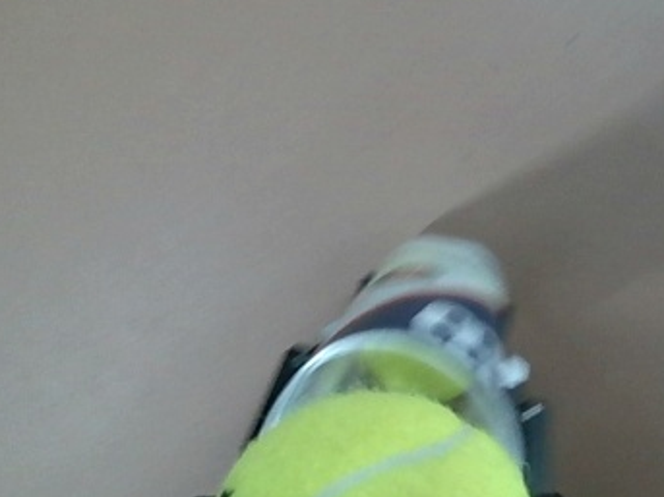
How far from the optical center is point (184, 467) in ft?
1.576

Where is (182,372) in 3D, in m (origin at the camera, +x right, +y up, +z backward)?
(-0.088, -0.075, -0.467)

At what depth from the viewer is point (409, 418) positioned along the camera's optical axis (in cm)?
13.2

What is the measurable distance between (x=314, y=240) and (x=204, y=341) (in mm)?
93

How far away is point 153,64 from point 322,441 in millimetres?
345

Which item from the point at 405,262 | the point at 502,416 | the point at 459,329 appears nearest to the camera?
the point at 502,416

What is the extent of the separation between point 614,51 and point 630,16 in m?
0.019

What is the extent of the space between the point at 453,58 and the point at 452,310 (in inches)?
6.78

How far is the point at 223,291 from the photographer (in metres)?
0.450

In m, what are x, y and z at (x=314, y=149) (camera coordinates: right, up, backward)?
(-0.009, 0.055, -0.421)

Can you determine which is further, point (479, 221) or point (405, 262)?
point (479, 221)

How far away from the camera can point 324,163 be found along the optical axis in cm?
42.1

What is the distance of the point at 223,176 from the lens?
436mm

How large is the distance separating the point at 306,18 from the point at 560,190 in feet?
0.540

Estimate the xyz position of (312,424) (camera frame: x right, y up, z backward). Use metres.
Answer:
(-0.003, -0.031, -0.135)

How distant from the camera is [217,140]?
0.432 m

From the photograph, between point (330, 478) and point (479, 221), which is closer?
point (330, 478)

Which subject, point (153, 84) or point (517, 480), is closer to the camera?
point (517, 480)

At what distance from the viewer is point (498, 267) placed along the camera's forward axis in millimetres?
409

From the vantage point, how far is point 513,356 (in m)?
0.417

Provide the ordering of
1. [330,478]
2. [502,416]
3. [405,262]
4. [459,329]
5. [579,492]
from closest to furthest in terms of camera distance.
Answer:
1. [330,478]
2. [502,416]
3. [459,329]
4. [405,262]
5. [579,492]

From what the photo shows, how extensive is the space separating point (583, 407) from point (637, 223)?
11.0 centimetres

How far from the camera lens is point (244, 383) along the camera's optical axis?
45.8 cm
